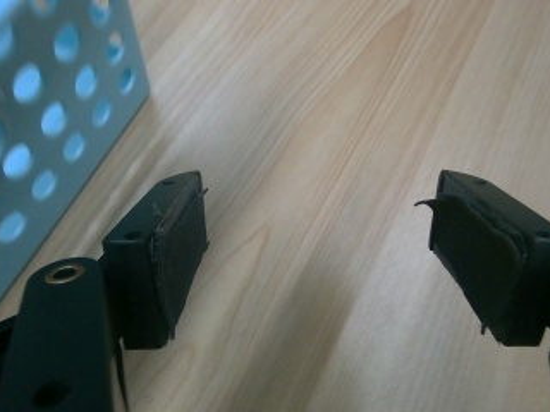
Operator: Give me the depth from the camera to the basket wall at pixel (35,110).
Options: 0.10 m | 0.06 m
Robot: 0.10 m
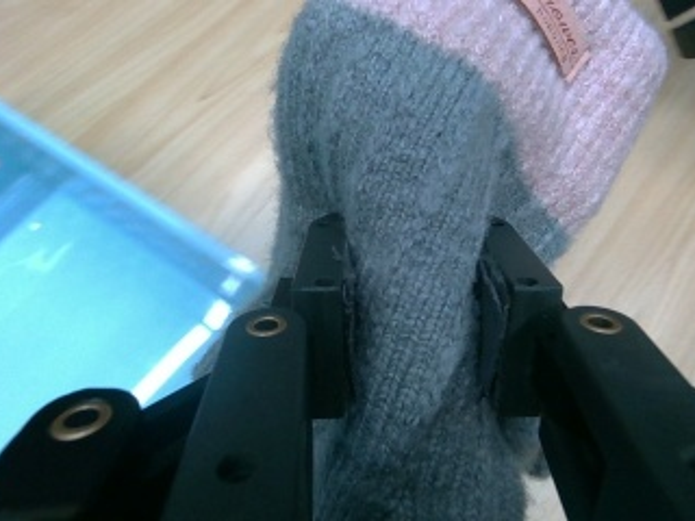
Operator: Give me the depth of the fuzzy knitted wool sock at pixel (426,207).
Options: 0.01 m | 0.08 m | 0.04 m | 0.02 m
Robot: 0.08 m
